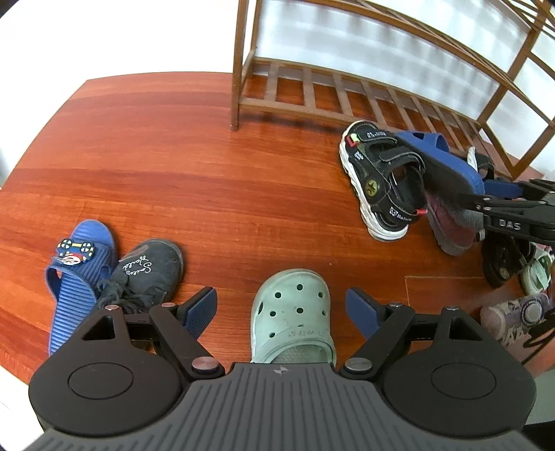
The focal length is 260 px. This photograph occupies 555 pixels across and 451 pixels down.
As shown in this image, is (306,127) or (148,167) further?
(306,127)

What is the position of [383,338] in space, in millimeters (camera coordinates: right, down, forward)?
(32, 35, 73)

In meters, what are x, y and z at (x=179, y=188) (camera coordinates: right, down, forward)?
(-0.149, -0.057, 0.349)

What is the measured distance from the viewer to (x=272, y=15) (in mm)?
421

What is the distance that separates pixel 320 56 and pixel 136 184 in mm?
481

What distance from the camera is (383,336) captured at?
75 mm

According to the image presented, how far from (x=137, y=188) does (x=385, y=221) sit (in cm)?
35.3

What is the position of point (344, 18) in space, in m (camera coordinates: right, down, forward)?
(0.132, -0.453, 0.417)

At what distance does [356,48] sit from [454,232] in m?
0.46

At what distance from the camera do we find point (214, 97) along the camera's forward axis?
478mm

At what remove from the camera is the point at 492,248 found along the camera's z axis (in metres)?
0.36

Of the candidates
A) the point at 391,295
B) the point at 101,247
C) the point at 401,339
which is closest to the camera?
the point at 401,339

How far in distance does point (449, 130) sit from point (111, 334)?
0.68 metres

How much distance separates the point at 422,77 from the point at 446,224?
428 mm

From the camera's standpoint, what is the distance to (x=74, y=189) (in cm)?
31.7

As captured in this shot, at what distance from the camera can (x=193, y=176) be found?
36.3 centimetres

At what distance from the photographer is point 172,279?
0.831 feet

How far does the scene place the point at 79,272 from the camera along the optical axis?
206 mm

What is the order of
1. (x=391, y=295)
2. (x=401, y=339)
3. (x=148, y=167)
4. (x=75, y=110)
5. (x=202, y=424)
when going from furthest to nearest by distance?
(x=75, y=110), (x=148, y=167), (x=391, y=295), (x=401, y=339), (x=202, y=424)

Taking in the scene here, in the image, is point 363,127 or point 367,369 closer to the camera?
point 367,369

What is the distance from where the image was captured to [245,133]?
1.407 feet

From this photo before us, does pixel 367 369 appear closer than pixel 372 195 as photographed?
Yes

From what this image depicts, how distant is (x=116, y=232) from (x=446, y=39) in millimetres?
709
